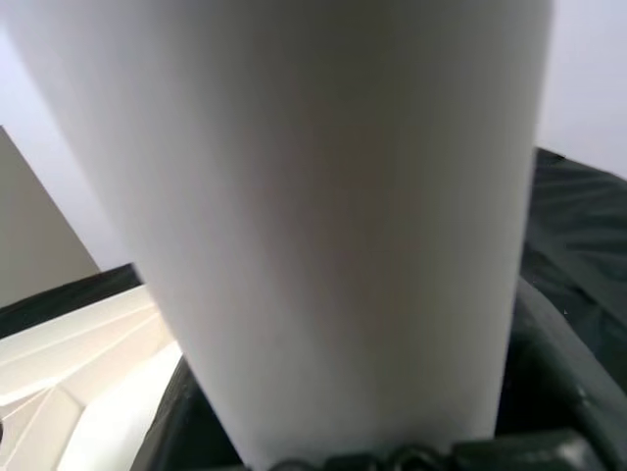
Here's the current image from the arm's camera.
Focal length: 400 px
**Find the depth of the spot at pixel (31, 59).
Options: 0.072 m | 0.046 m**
0.046 m

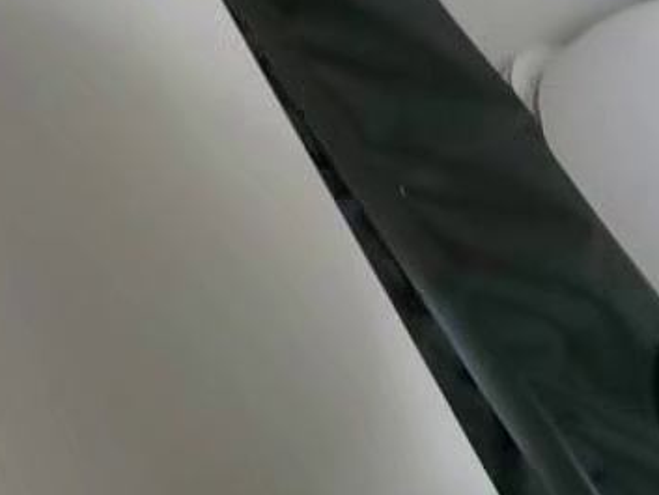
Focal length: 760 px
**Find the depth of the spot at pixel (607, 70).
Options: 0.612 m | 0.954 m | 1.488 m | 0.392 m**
0.954 m

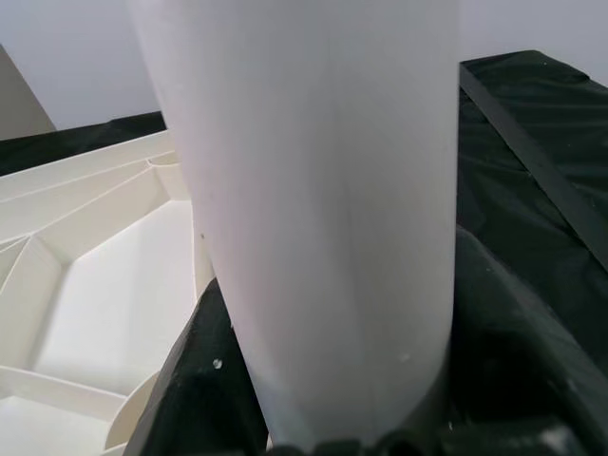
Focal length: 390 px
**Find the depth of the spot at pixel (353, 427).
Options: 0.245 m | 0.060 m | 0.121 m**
0.060 m

